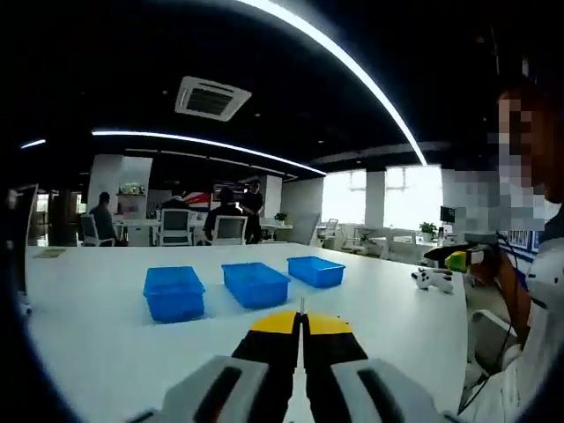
Hey, which is nearer the camera, the spot at pixel (248,168) or the spot at pixel (412,309)?
A. the spot at pixel (248,168) B. the spot at pixel (412,309)
B.
distance from camera to the spot at pixel (217,262)?
A. 56 inches B. 27 inches C. 14 inches D. 7 inches
B.
How long would a straight line from the spot at pixel (218,325) to the spot at pixel (280,278) be?
A. 4 inches B. 8 inches
B.
closer to camera: the spot at pixel (218,325) or the spot at pixel (280,278)?
A. the spot at pixel (280,278) B. the spot at pixel (218,325)
B.
depth from camera for the spot at pixel (189,115)
A. 148 inches B. 90 inches
B.
depth from camera for the spot at pixel (373,304)
A. 16 inches B. 8 inches
A.
